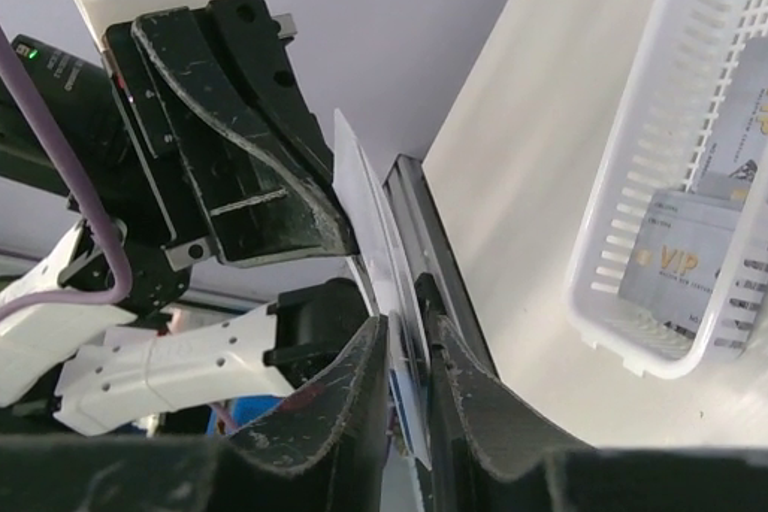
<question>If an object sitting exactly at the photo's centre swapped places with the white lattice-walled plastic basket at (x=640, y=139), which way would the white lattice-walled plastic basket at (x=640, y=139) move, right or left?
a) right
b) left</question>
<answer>b</answer>
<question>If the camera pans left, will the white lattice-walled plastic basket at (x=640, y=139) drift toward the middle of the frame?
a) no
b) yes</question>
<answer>a</answer>
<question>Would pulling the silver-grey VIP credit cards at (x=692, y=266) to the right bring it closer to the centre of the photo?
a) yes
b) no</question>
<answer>b</answer>
